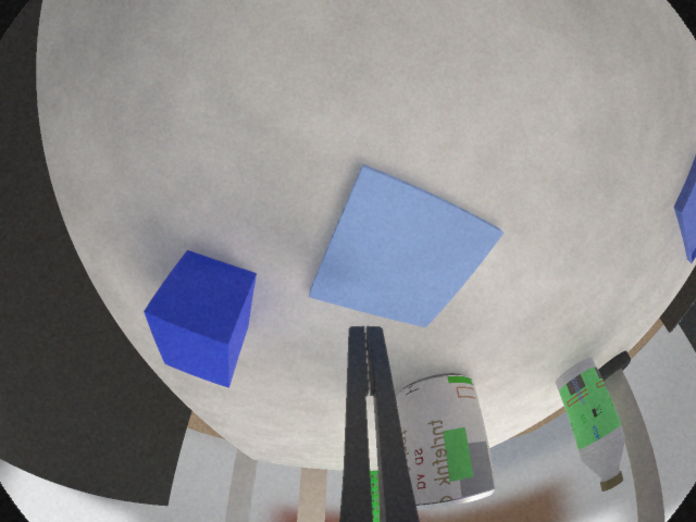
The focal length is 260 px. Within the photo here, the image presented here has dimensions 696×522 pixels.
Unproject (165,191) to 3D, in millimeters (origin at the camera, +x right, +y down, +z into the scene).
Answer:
(-86, -33, 97)

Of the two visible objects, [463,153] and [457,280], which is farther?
[457,280]

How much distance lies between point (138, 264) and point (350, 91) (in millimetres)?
155

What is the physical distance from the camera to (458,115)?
0.256 ft

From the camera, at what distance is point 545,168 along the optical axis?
0.09 m

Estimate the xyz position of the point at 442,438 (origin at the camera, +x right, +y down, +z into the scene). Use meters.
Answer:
(0.068, 0.128, 0.145)

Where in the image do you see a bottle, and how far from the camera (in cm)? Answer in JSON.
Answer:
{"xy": [582, 410], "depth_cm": 17.4}

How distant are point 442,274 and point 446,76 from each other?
0.09 meters

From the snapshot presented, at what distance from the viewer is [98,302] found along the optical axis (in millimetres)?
343

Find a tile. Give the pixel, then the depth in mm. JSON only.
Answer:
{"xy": [400, 250], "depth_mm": 111}

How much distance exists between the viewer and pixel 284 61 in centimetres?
6.8

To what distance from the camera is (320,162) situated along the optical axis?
0.09 meters

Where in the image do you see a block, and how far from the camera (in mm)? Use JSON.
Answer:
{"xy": [202, 317], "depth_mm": 94}

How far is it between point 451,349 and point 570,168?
0.460 feet

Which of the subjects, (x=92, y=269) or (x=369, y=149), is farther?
(x=92, y=269)

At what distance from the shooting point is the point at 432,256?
0.11 metres

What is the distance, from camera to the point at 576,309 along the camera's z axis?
0.15 metres

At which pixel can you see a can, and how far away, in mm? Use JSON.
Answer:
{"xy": [445, 442], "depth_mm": 142}

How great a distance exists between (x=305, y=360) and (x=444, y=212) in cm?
14.0

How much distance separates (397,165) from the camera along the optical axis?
92 mm
